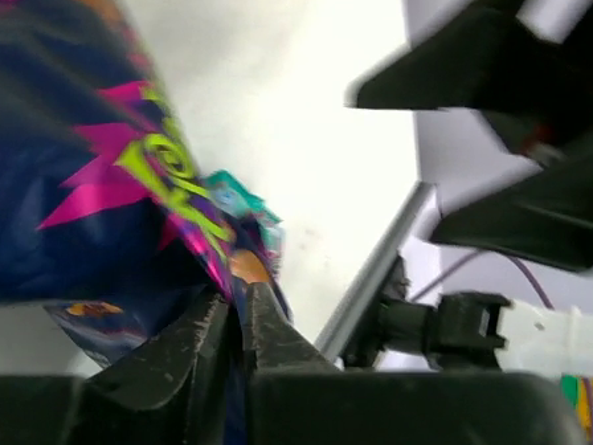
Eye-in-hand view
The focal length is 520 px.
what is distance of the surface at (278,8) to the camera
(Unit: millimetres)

~400 mm

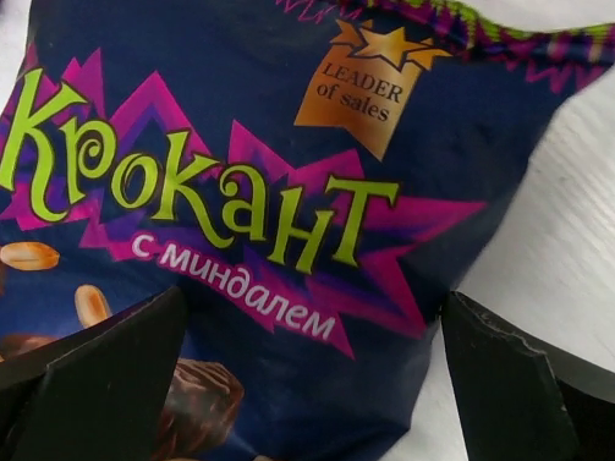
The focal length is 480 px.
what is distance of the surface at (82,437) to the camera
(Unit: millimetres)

~91 mm

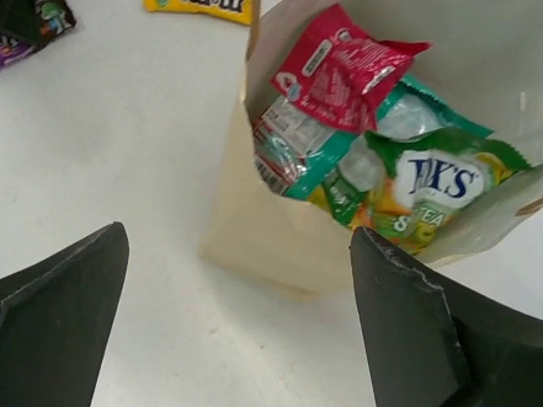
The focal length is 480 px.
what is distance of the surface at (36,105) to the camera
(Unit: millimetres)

~514 mm

